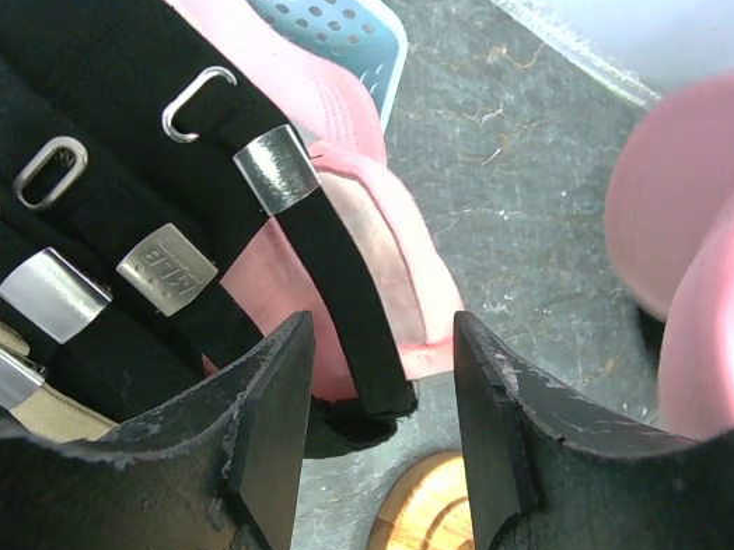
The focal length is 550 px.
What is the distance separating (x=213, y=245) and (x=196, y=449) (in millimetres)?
103

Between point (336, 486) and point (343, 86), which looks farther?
point (336, 486)

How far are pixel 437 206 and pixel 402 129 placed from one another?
7.0cm

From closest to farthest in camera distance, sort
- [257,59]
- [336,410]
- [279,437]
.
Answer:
[279,437], [336,410], [257,59]

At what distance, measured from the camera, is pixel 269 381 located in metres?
0.096

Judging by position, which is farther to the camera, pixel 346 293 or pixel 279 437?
pixel 346 293

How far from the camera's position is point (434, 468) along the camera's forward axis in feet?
1.355

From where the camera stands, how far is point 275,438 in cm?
9.8

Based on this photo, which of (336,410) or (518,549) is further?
(336,410)

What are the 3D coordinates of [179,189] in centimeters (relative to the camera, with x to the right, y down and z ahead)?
(-5.2, -2.4, 15.3)

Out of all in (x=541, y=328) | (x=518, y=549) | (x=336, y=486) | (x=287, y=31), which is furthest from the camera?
(x=541, y=328)

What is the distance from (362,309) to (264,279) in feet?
0.103

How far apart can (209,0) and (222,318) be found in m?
0.192

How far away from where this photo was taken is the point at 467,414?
0.396ft

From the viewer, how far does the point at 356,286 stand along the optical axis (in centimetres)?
16.9

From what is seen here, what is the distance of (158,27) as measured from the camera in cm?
14.7

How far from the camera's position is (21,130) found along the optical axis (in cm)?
13.7

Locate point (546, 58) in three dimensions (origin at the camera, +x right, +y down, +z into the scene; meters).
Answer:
(0.195, -0.235, 0.573)

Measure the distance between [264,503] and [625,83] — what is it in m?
0.718

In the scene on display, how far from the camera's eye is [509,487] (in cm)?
8.0

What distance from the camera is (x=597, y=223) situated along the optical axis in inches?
24.07

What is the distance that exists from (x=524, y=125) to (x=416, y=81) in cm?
14.6

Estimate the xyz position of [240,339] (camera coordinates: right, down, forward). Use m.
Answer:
(-0.036, 0.018, 0.159)
